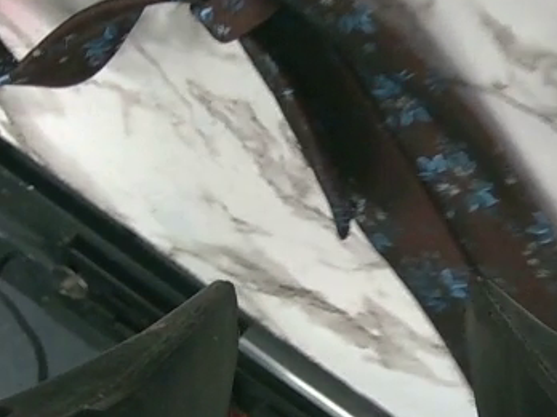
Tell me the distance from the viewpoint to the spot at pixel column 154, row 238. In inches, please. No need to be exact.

13 inches

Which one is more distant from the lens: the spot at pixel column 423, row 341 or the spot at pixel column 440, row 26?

the spot at pixel column 423, row 341

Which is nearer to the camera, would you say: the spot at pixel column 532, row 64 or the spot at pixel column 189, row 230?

the spot at pixel column 532, row 64

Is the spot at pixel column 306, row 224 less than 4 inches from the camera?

no

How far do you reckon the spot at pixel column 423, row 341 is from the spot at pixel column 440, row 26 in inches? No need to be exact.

6 inches

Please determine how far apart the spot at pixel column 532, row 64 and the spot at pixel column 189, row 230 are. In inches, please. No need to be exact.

7 inches

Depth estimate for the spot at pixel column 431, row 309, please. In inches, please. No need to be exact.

10 inches

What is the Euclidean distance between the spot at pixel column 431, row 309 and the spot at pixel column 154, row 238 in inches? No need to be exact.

6 inches

